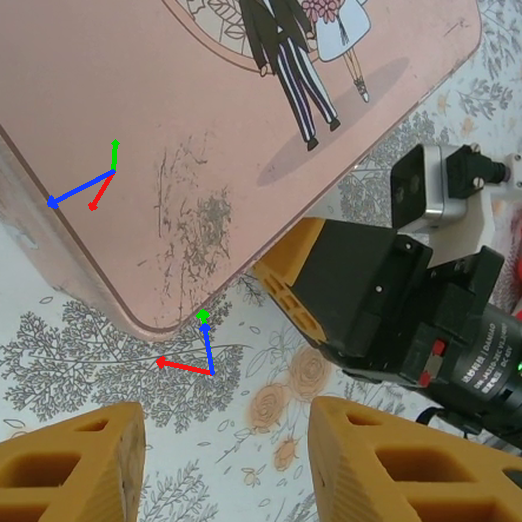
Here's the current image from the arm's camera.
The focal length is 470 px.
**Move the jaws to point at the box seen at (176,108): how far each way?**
Roughly 15 mm to the left and 50 mm up.

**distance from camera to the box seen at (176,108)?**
The camera is 138 mm from the box seen at (176,108).

